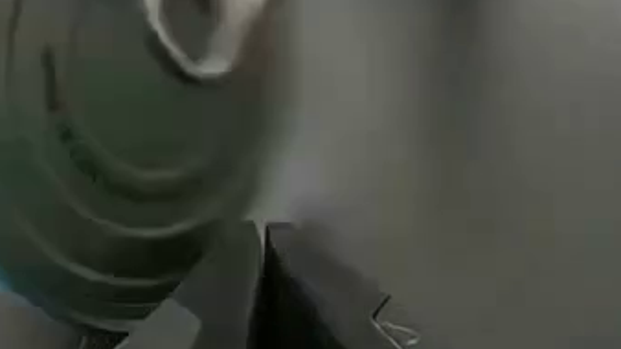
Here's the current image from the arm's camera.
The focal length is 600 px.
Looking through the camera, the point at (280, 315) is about 8.9 cm away.
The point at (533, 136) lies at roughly 15.1 cm from the camera.
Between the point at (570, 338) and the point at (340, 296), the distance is 6.0 cm.
